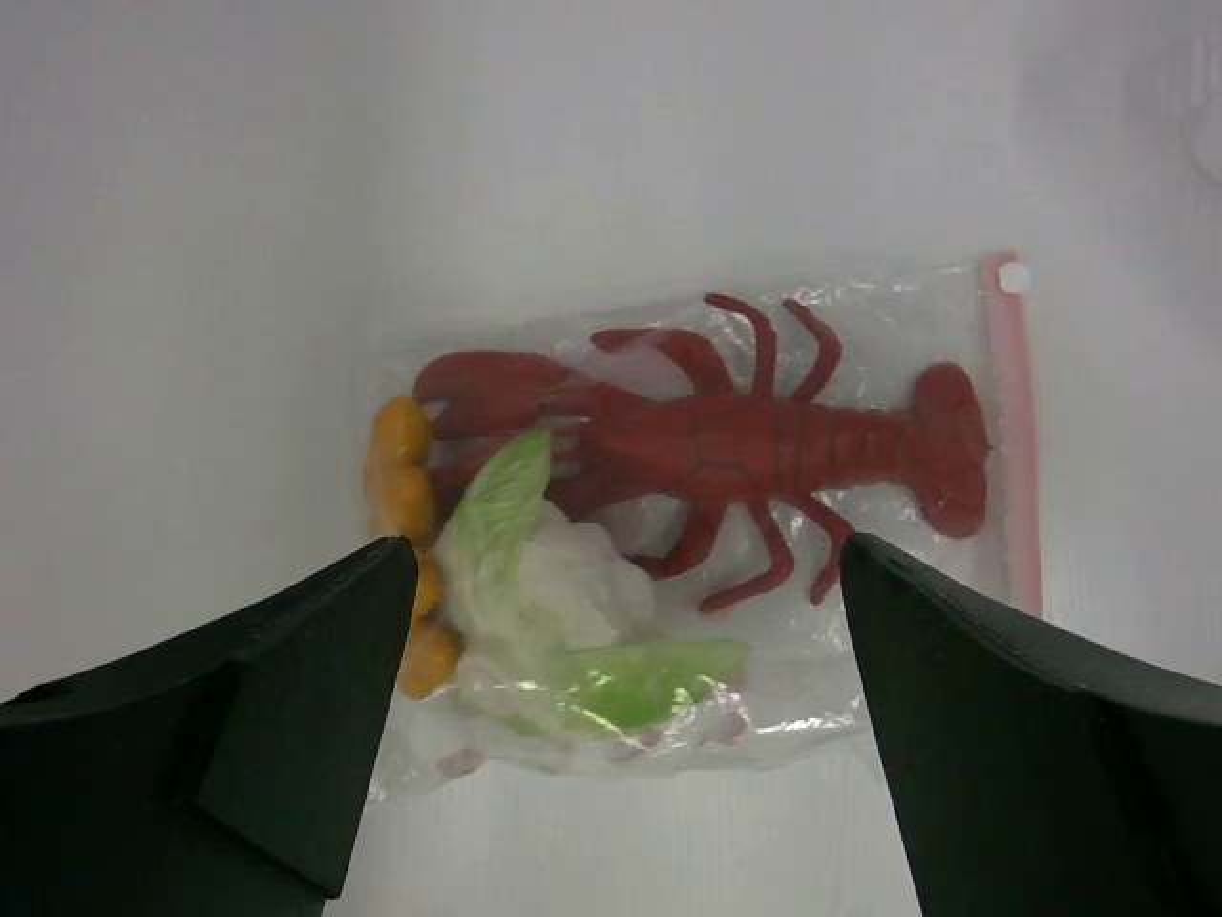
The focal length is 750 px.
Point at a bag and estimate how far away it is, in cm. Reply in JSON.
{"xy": [646, 482], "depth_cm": 34.1}
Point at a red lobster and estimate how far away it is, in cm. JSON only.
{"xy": [718, 447], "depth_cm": 32.9}
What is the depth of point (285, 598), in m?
0.10
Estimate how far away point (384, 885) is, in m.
0.38
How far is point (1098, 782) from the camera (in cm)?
6.7
